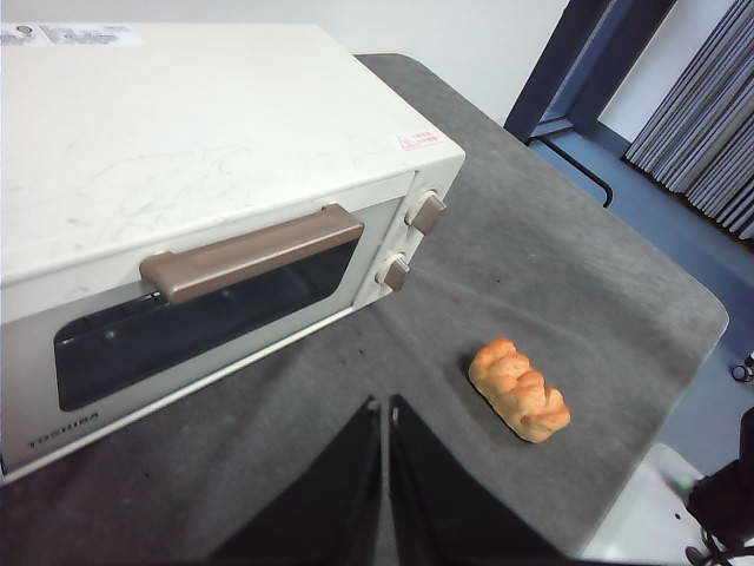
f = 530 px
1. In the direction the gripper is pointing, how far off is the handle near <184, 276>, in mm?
146 mm
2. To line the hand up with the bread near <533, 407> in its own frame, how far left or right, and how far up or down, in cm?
13.7 cm to the right / 21.3 cm down
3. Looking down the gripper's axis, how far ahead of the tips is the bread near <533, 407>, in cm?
32.4 cm
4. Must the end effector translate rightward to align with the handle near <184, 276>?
No
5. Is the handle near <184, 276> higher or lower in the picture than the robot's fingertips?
Higher
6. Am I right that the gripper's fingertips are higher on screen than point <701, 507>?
Yes
